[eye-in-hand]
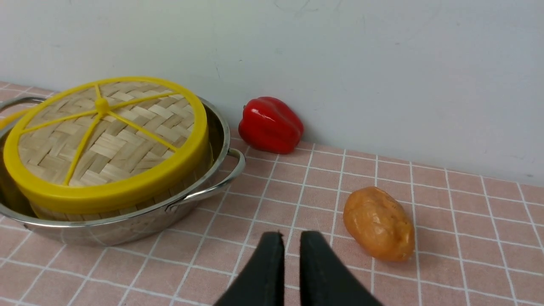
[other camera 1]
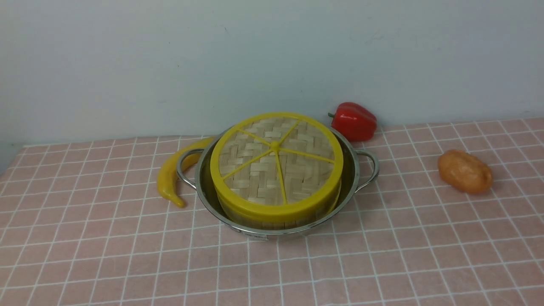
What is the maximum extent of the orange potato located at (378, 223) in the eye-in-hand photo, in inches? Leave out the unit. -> 4
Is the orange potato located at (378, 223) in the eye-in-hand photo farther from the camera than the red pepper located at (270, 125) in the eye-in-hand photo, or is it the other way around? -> red pepper
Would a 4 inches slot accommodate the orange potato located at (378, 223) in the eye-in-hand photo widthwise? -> yes
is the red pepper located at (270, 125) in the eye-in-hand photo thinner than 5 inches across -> yes
